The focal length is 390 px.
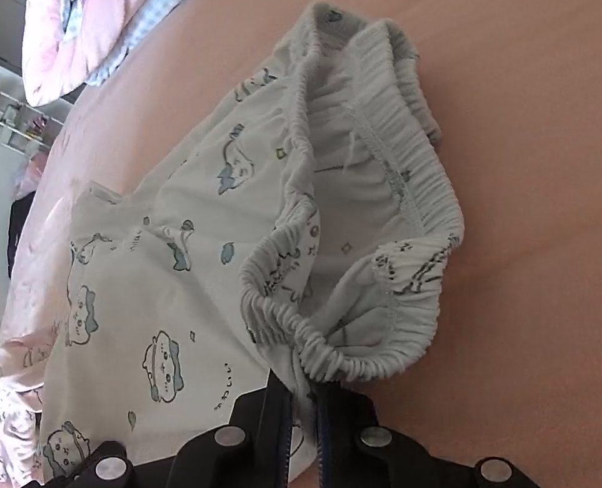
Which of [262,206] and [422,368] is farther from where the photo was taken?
[262,206]

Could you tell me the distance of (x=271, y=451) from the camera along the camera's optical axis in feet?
0.247

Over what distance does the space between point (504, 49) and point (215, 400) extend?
0.647 feet

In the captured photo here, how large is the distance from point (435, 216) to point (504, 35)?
0.099 meters

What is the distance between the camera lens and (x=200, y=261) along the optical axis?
179 millimetres

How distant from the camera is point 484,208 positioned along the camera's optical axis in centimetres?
12.1

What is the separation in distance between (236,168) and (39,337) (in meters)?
0.313

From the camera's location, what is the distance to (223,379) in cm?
15.5

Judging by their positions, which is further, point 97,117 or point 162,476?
point 97,117

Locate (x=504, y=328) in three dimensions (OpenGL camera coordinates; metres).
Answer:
(0.061, -0.025, -0.102)

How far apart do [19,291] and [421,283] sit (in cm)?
91.7

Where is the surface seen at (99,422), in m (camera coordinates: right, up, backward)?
(-0.123, -0.107, -0.193)

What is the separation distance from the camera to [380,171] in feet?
0.445

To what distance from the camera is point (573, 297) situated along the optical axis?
3.55 inches

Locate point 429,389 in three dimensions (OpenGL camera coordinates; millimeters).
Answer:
(40, -46, -111)

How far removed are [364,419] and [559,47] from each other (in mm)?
156

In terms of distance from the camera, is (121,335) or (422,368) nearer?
(422,368)

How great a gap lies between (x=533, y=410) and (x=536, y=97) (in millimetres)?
110

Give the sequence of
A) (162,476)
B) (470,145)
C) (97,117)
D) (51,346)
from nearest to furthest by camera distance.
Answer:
(162,476) → (470,145) → (51,346) → (97,117)

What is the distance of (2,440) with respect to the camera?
0.293m

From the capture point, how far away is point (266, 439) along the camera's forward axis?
0.260 feet

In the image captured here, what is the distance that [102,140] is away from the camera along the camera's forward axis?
572 millimetres

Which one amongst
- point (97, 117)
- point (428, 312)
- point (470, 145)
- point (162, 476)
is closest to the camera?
point (162, 476)
